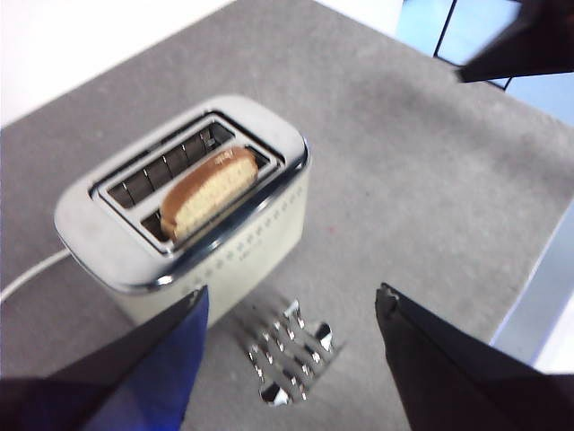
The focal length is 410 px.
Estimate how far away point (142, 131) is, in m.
0.687
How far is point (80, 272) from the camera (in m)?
0.549
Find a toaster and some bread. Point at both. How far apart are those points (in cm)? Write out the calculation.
Toaster: at (261, 243), depth ≈ 44.6 cm
Bread: at (208, 190), depth ≈ 36.0 cm
Gap across the image ≈ 6.6 cm
Depth gap = 44.6 - 36.0 = 8.6 cm
Total distance = √(gap across the image² + depth gap²) = √(6.6² + 8.6²) = 10.8 cm
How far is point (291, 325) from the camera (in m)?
0.515
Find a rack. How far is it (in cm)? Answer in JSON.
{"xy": [289, 360], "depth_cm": 49.2}
